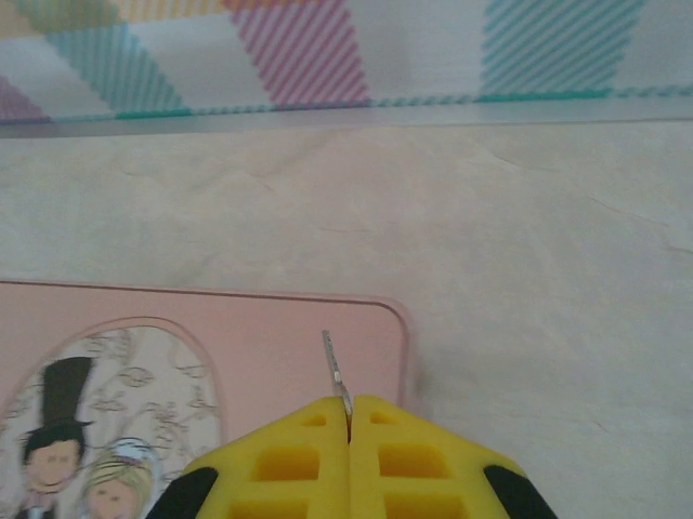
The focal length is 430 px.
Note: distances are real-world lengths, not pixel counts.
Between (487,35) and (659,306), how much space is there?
0.198 m

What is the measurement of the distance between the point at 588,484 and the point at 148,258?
0.310 m

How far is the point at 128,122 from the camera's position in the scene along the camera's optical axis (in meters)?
0.410

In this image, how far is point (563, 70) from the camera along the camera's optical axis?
0.295 metres

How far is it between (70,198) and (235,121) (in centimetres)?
16.0

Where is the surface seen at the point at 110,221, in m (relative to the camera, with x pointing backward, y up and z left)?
(-0.348, 0.033, 0.190)

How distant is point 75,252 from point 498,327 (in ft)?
1.066

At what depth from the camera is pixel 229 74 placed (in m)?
0.352

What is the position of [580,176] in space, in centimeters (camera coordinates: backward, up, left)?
(-26.7, 5.3, -15.2)

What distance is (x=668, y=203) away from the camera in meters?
0.247

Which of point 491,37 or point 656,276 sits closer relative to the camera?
point 656,276

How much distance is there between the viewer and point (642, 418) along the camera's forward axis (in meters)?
0.206

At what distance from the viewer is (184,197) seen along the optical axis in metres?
0.340

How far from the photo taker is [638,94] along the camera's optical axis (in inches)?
11.69

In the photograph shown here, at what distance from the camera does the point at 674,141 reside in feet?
0.860

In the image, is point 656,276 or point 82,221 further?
point 82,221

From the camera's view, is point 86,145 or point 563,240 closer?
point 563,240
